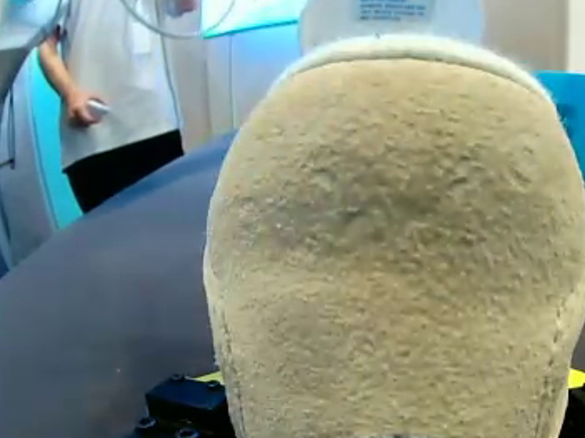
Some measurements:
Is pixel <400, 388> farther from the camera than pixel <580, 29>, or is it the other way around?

Pixel <580, 29>

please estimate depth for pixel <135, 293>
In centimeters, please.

About 22.6 centimetres

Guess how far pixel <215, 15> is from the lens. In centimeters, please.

About 178.4 centimetres

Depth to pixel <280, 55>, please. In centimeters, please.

About 179.8 centimetres

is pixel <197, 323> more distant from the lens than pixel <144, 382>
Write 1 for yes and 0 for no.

1

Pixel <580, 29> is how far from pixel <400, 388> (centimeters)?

About 191.9 centimetres

